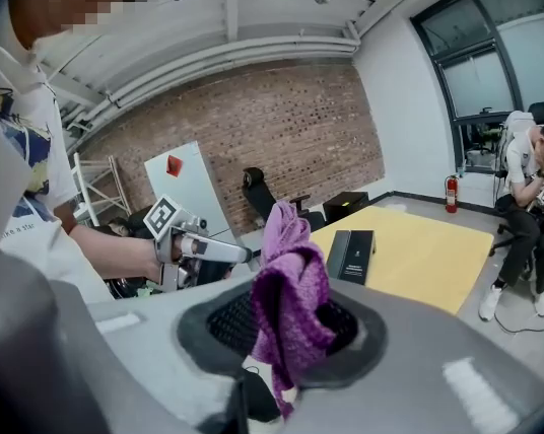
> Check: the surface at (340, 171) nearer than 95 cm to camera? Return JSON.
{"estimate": false}
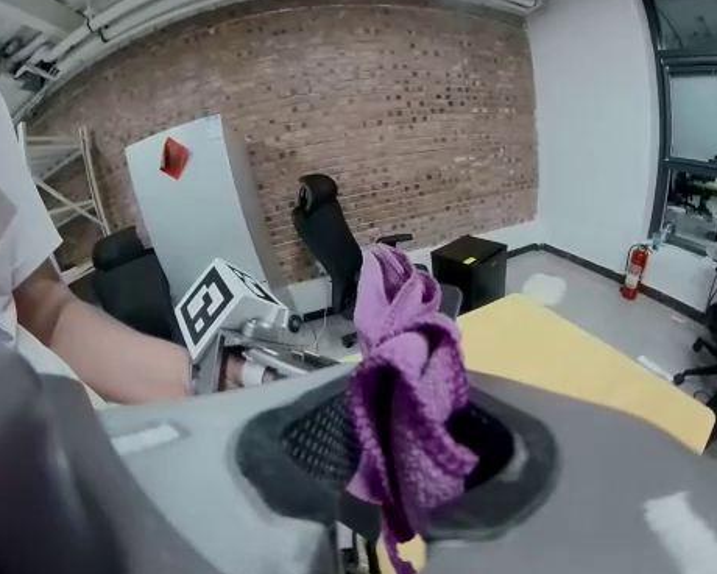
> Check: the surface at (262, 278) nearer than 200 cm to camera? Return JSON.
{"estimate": true}
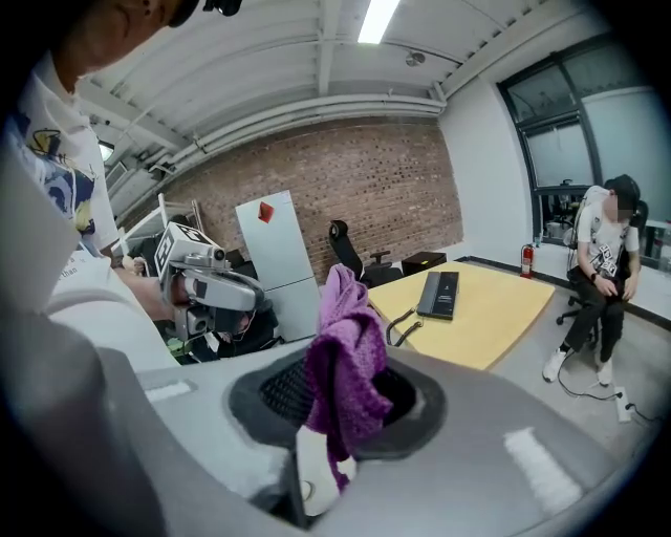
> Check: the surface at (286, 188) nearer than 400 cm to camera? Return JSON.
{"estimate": true}
